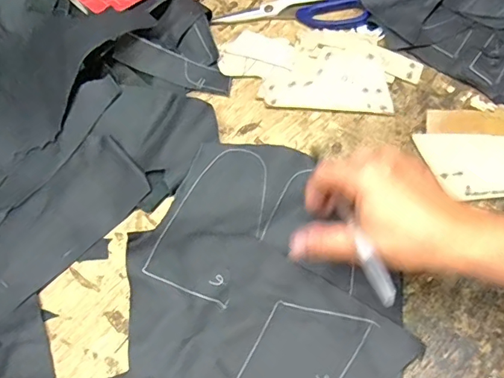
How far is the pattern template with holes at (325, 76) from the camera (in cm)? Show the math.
Endpoints: (258, 93), (393, 102)
Real size ≈ 13.9 cm
Size in pixels = √((393 − 258)² + (102 − 93)²) = 135 px
Focal length ≈ 480 px
Distance = focal length × real size / size in pixels = 480 × 13.9 / 135 = 49.4 cm
